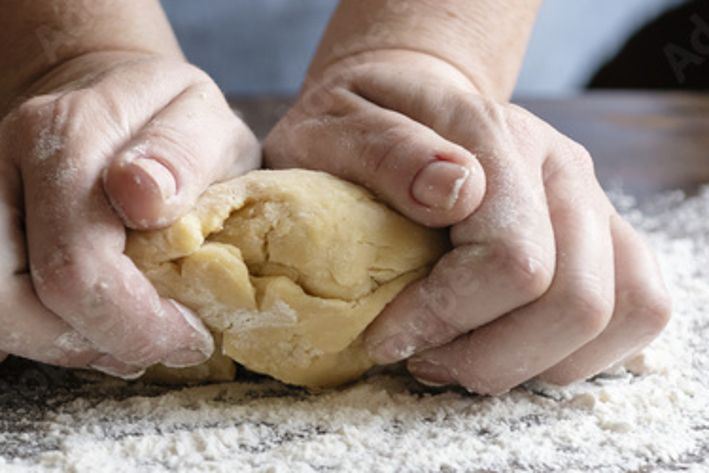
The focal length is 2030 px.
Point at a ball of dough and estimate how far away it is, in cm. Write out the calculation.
Position in the image: (288, 269)
Edge pixels: (129, 254), (420, 277)
Span in the image = √((420 − 129)² + (277 − 254)²) = 292 px
Actual span ≈ 10.5 cm
Depth = focal length × actual span ÷ span in the image = 2030 × 10.5 ÷ 292 = 73.0 cm
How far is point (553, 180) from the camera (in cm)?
74.0
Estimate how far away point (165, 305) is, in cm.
71.5
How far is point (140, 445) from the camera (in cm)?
70.9
